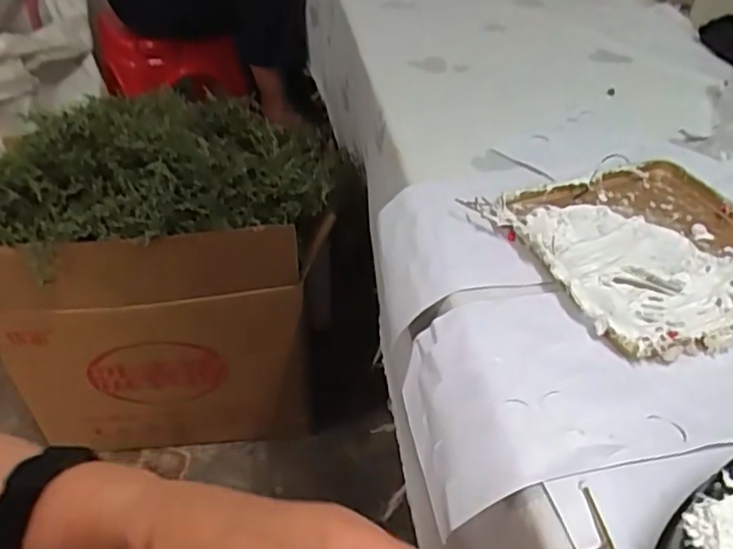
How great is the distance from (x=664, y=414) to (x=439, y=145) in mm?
519

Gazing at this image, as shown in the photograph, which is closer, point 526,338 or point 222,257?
point 526,338

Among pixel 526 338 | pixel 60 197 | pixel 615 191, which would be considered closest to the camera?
pixel 526 338

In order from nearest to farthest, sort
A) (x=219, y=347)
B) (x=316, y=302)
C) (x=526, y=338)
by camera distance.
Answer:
(x=526, y=338) < (x=219, y=347) < (x=316, y=302)

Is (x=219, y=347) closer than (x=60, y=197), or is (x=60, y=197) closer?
(x=60, y=197)

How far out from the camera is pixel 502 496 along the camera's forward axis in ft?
1.123

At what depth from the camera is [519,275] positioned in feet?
1.537

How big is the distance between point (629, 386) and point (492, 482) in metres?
0.114

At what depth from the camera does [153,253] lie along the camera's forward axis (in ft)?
2.792

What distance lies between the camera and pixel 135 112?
0.913 m

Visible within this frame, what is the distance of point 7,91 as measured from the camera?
0.918 meters

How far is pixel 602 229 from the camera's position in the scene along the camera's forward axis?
0.510 meters

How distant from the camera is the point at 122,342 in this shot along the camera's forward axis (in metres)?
0.955

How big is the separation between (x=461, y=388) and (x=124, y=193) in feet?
1.988

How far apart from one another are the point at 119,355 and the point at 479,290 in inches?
27.50

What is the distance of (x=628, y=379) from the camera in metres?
0.396

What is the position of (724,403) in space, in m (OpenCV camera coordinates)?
(0.221, 0.079, 0.379)

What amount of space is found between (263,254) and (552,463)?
62.3 centimetres

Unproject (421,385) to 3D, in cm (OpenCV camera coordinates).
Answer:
(3.8, 7.7, 42.8)

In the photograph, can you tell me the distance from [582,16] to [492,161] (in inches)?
20.83

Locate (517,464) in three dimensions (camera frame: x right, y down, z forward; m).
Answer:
(0.085, 0.107, 0.349)

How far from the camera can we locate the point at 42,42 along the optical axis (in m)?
0.995
